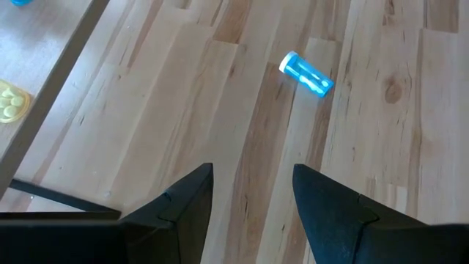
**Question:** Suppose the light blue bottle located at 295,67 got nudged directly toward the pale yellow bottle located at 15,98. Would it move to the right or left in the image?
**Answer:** Left

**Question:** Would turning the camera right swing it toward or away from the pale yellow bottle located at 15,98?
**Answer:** Away from

